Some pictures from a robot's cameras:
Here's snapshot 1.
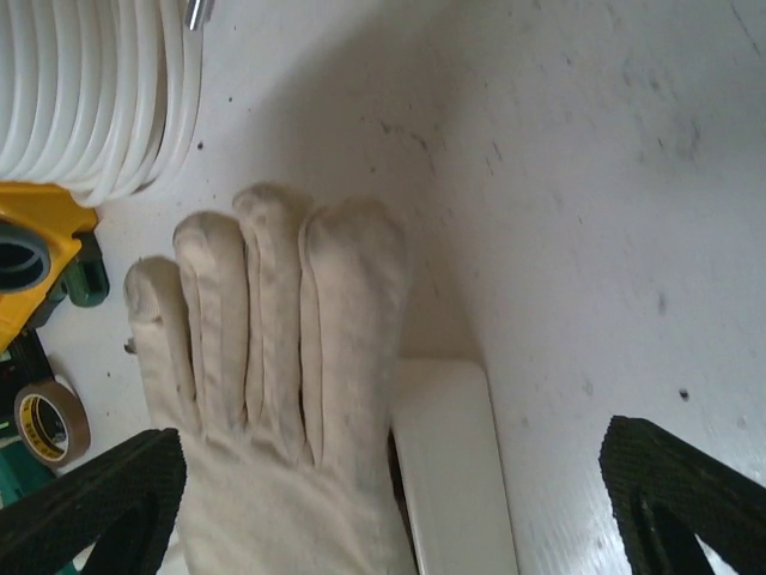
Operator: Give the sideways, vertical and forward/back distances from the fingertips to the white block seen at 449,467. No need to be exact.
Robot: right by 0.02 m, down by 0.06 m, forward by 0.04 m
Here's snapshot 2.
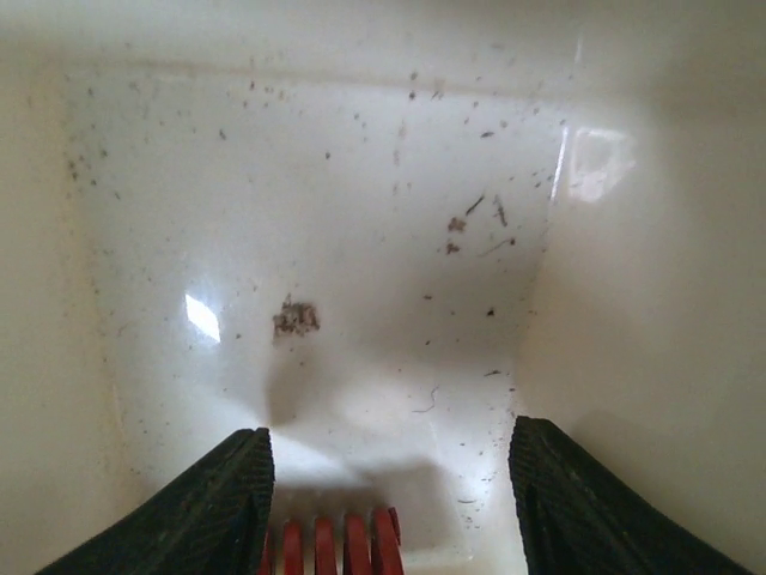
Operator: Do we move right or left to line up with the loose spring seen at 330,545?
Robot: left
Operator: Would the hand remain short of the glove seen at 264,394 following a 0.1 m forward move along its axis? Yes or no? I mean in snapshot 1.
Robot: no
